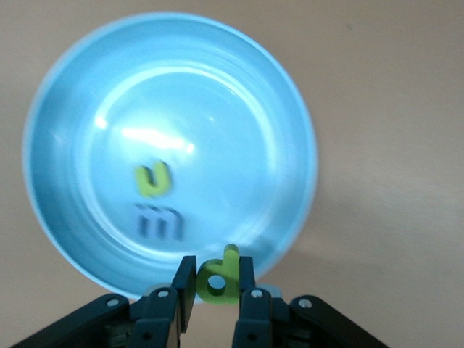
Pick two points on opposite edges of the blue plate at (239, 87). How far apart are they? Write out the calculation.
Actual size ~ 19.9 cm
Edges: (25, 177), (312, 126)
Size in pixels = sqrt((312 - 25)**2 + (177 - 126)**2) = 291 px
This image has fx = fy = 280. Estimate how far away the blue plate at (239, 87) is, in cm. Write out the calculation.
Depth = focal length * actual size / size in pixels = 280 * 19.9 / 291 = 19.1 cm
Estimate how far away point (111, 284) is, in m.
0.197
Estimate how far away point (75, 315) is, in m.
0.102
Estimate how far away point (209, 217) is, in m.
0.214
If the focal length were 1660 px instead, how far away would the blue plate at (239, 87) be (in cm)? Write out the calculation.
Depth = focal length * actual size / size in pixels = 1660 * 19.9 / 291 = 113.5 cm
